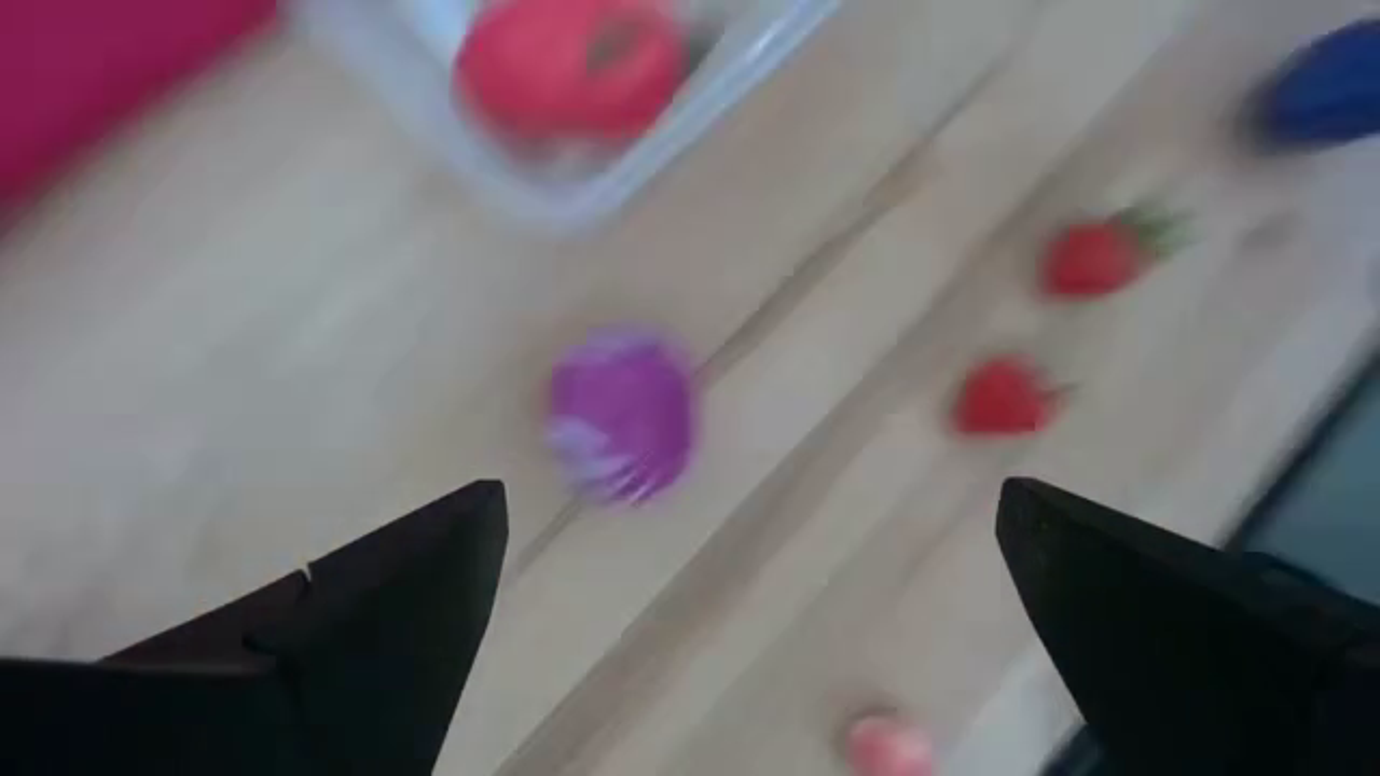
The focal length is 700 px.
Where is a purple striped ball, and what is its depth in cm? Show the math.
Location: (622, 414)
Endpoints: (621, 333), (621, 501)
Size in the image = 501 - 333 = 168 px
Physical size ≈ 4.9 cm
Distance = focal length * physical size / size in the image = 700 * 4.9 / 168 = 20.4 cm
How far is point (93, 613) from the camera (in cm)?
20.5
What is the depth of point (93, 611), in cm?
20.5
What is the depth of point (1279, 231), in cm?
32.4
